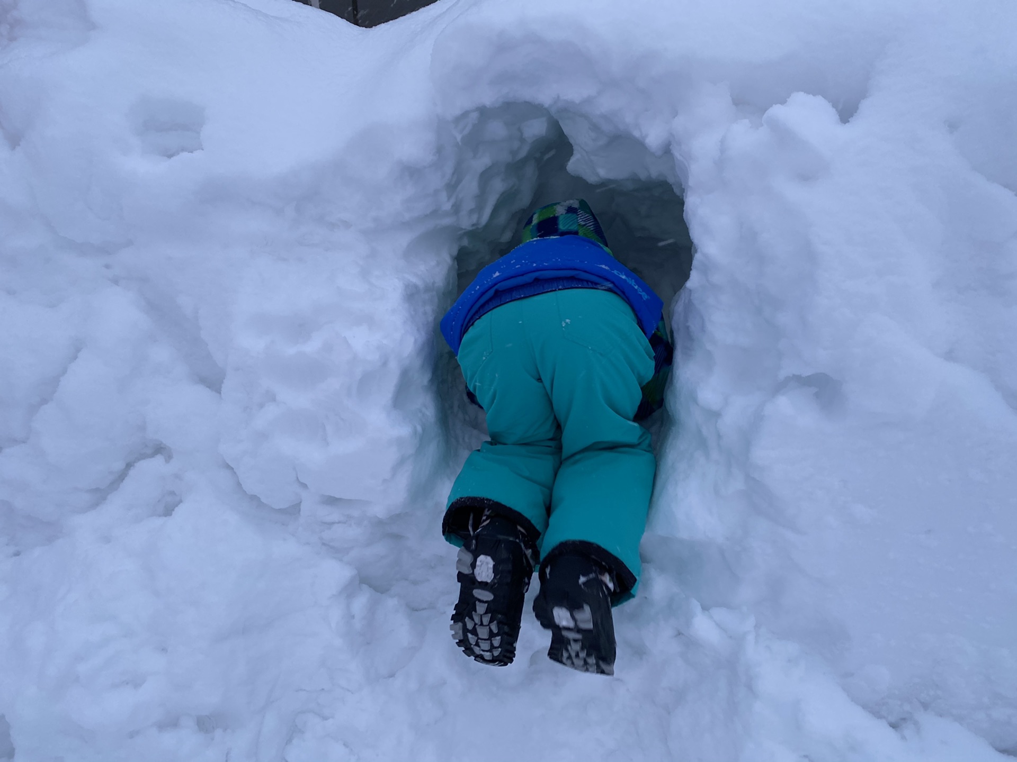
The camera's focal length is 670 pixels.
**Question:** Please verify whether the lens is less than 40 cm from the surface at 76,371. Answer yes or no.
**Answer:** no

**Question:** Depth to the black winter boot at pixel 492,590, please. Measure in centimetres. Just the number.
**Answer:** 83.2

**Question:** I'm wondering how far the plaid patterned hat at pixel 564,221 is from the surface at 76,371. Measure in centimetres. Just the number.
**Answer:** 77.8

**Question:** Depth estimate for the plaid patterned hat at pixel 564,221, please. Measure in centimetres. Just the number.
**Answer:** 109.1

